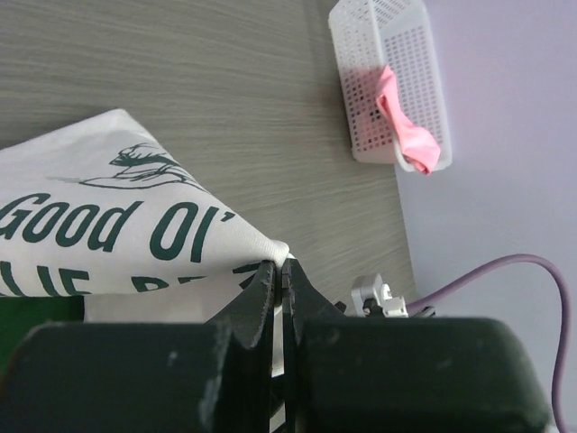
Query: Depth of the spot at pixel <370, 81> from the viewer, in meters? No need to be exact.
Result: 0.57 meters.
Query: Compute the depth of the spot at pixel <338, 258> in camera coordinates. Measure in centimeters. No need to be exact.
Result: 58 centimeters.
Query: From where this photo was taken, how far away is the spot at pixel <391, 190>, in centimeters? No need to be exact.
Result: 74 centimeters.
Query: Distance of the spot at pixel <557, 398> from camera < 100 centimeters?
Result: Yep.
